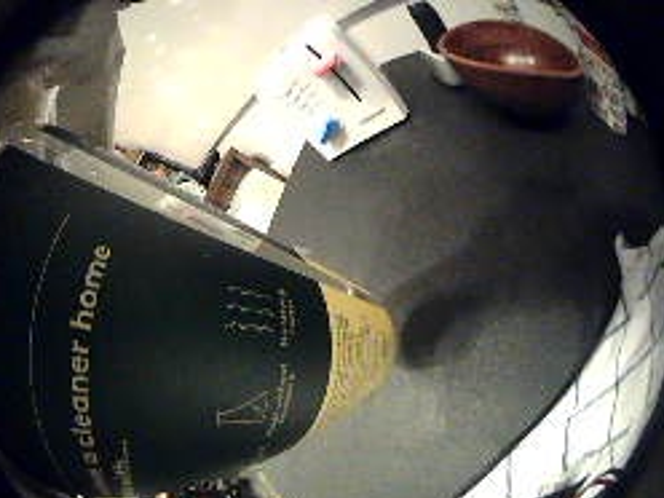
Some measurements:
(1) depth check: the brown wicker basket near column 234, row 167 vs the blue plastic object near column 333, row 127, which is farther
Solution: the brown wicker basket
